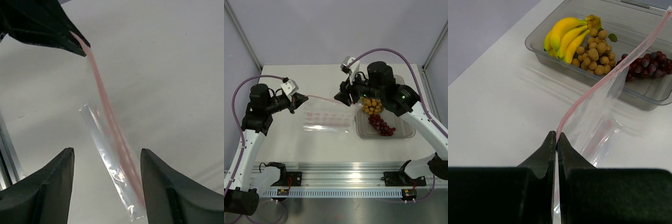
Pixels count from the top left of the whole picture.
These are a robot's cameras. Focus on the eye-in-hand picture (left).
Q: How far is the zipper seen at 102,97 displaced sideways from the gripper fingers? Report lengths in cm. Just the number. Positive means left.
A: 1.4
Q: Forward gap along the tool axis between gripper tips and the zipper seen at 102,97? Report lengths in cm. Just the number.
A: 33.6
